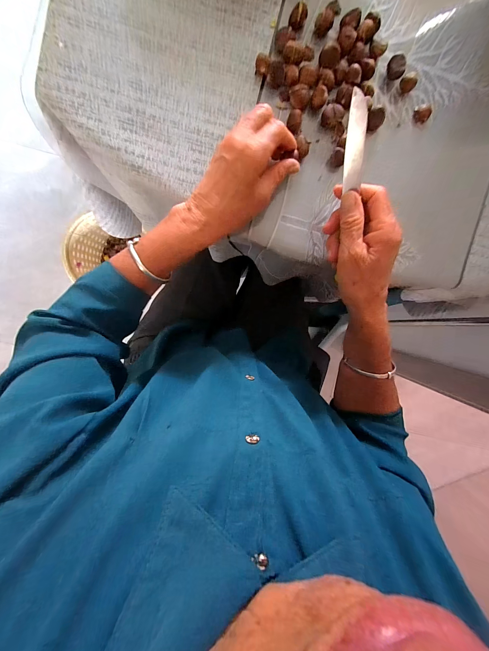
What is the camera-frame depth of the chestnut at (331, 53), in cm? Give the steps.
Edges: (330, 42), (330, 69)
True size across the line of sight ≈ 3.1 cm
Apparent size = 69 - 42 = 27 px
Focal length ≈ 250 px
Depth = focal length * true size / apparent size = 250 * 3.1 / 27 = 28.7 cm
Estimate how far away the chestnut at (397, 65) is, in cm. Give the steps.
Edges: (396, 54), (396, 80)
True size across the line of sight ≈ 3.1 cm
Apparent size = 80 - 54 = 26 px
Depth = focal length * true size / apparent size = 250 * 3.1 / 26 = 29.8 cm
